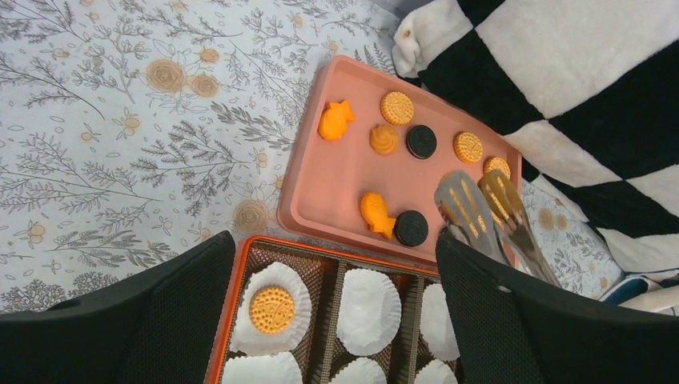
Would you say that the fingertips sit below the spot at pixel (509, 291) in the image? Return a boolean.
False.
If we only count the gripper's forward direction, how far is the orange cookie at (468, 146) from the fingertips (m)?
Still 0.298 metres.
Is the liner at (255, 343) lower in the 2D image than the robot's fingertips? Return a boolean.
True.
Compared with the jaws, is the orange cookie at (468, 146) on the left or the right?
I'm going with right.
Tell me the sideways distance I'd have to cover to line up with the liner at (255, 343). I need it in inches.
3.4 inches left, more or less.
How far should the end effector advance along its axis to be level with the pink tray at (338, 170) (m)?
Approximately 0.215 metres.
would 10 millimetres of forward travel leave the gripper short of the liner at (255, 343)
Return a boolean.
True
